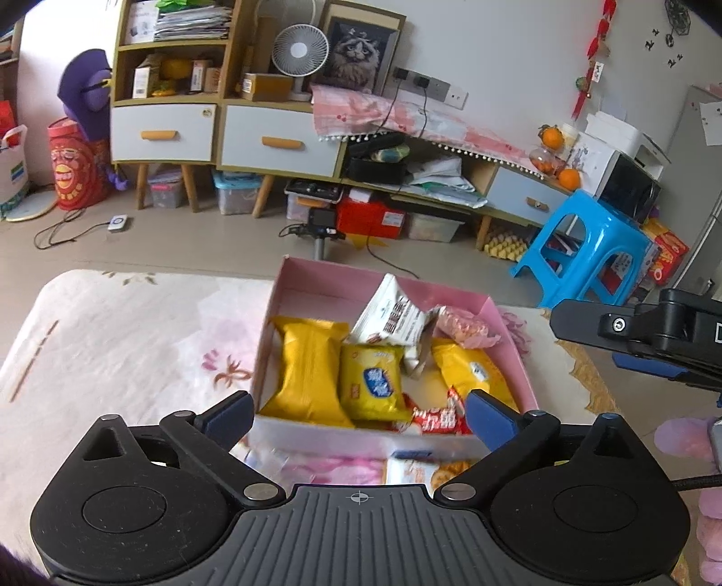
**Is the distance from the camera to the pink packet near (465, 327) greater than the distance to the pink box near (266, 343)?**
yes

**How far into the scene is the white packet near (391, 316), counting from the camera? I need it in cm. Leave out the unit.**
31

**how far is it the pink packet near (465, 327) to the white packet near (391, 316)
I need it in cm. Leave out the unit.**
8

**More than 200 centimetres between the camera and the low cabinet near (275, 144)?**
no

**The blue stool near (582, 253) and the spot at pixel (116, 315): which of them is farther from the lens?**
blue stool near (582, 253)

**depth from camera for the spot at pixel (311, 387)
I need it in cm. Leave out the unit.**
24

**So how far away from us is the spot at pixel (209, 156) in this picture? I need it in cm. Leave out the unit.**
88

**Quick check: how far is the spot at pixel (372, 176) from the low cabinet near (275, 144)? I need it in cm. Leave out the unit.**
32

